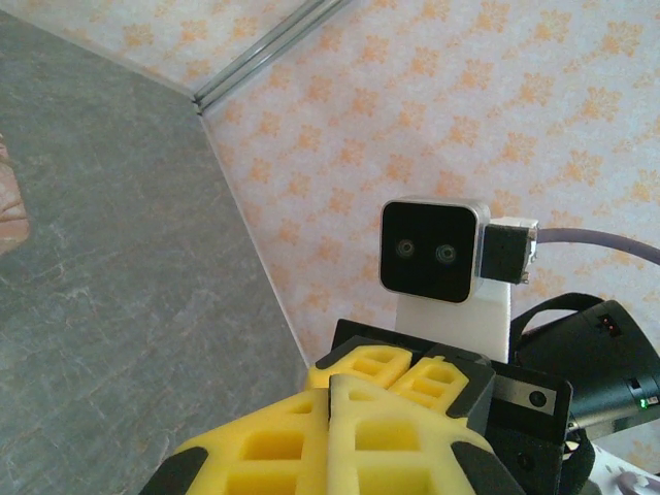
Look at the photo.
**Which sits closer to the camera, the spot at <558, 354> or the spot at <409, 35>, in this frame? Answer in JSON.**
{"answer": "spot at <558, 354>"}

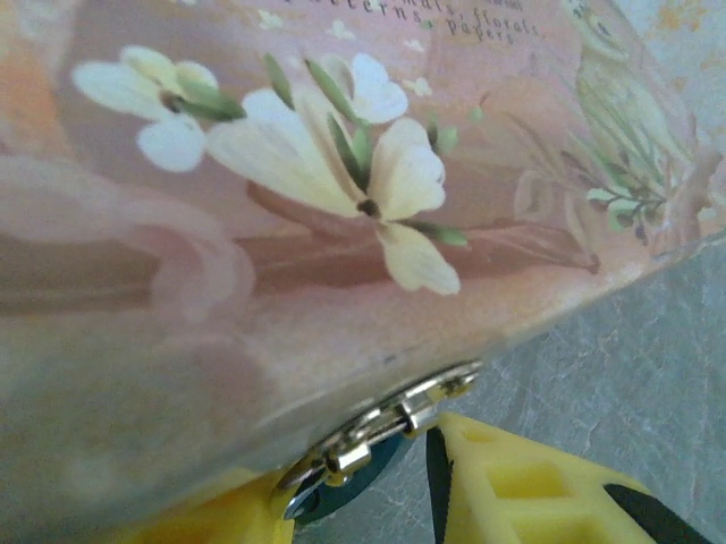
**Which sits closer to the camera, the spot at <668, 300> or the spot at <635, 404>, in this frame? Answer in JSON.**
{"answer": "spot at <635, 404>"}

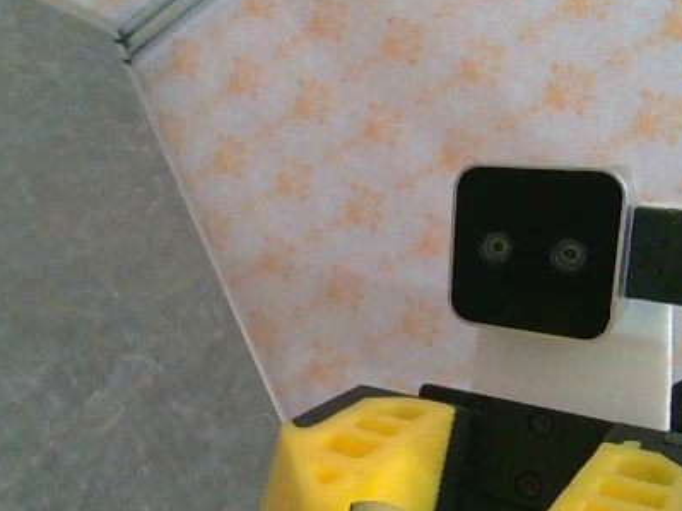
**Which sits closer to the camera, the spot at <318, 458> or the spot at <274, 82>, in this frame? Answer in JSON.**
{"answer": "spot at <318, 458>"}

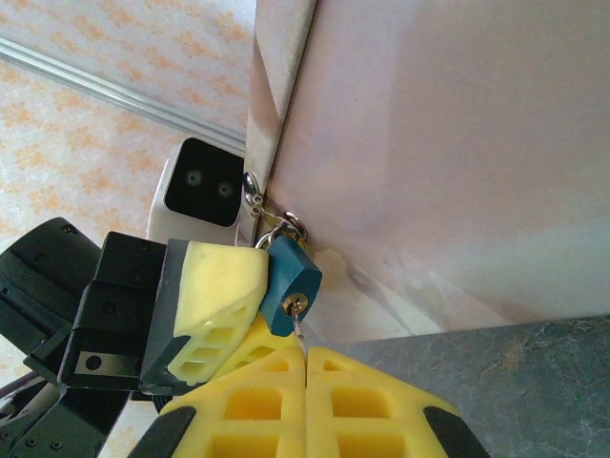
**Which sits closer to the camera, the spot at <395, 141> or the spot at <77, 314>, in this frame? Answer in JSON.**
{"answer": "spot at <395, 141>"}

